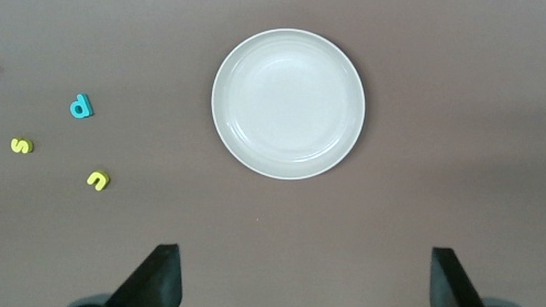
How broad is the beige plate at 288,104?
20.1 cm.
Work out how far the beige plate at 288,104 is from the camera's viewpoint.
56.7 cm.
